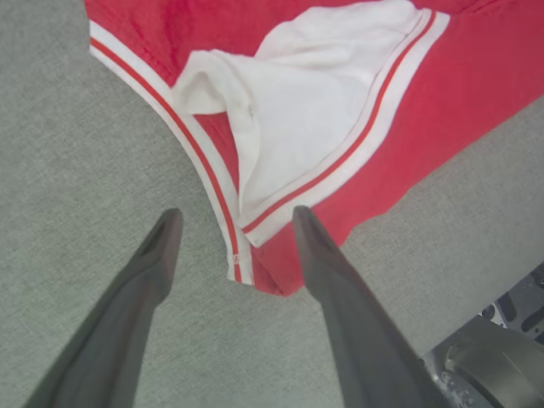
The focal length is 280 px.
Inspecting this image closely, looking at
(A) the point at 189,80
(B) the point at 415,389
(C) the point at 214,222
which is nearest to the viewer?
(B) the point at 415,389

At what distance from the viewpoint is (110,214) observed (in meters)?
0.157

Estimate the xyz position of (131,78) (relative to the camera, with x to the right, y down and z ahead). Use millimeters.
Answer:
(-79, -71, 150)

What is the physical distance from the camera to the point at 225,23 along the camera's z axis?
153 millimetres

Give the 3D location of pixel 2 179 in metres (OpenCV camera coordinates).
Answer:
(-0.156, -0.014, 0.146)

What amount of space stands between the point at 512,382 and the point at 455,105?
385 millimetres

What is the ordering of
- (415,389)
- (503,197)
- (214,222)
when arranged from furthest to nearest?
(503,197)
(214,222)
(415,389)

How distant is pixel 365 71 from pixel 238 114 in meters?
0.081

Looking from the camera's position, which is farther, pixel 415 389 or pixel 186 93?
pixel 186 93

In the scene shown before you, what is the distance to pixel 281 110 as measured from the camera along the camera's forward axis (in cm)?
15.5

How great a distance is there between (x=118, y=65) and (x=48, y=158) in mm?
67

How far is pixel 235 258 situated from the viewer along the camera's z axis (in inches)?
6.67

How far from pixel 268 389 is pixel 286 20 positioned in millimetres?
238

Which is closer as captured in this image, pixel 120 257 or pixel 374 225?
pixel 120 257

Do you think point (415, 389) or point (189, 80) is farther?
point (189, 80)

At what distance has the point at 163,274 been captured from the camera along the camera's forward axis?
3.32 inches

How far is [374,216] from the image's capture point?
18.7 centimetres

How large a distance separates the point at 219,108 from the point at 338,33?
0.082 meters

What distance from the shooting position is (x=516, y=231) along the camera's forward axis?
0.218 m

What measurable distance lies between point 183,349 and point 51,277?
0.092 meters

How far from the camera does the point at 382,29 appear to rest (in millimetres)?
165

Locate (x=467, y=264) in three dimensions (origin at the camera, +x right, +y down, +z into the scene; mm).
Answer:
(143, 44, 212)

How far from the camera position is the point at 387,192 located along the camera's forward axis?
0.595 ft
